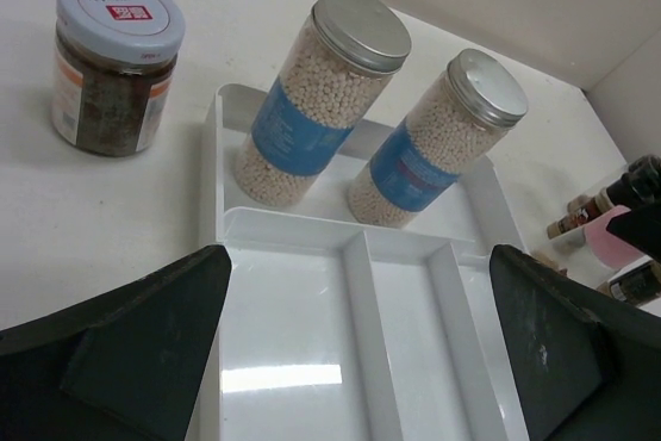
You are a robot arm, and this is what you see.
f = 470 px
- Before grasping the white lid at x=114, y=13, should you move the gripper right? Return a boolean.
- false
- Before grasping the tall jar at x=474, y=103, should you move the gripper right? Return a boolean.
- true
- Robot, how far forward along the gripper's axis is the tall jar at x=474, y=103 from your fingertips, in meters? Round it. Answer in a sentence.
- To be level with the tall jar at x=474, y=103, the gripper must still advance 0.14 m.
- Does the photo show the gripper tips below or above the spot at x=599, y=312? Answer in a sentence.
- The gripper tips appear above the spot at x=599, y=312 in the photo.
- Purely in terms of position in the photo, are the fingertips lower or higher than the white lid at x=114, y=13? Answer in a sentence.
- In the photo, the fingertips appear lower than the white lid at x=114, y=13.
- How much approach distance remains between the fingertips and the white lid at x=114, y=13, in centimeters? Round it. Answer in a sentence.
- The approach depth from the fingertips to the white lid at x=114, y=13 is about 15 cm.
